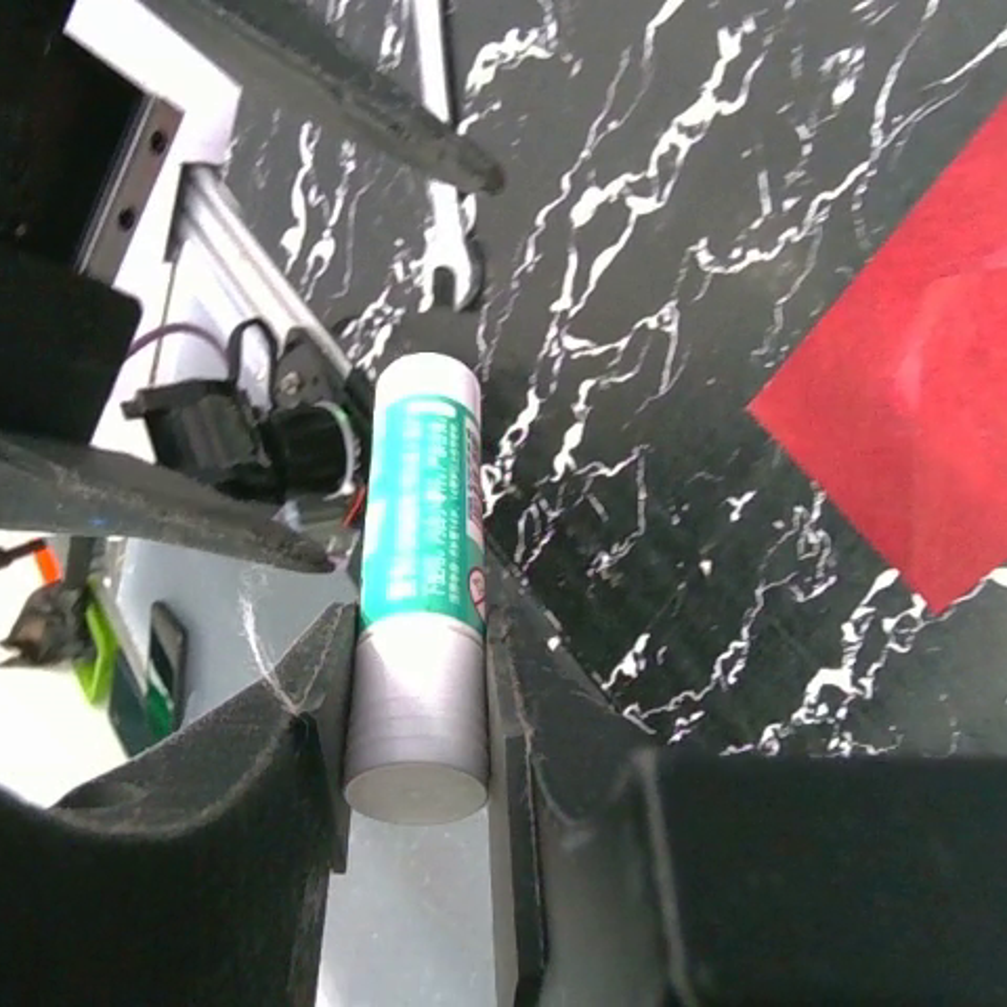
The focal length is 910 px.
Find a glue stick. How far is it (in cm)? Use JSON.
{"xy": [416, 729], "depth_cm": 11.6}
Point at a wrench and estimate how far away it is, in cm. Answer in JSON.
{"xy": [447, 261], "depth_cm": 51.0}
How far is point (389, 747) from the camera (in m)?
0.115
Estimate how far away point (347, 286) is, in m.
0.601
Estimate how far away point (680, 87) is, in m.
0.385
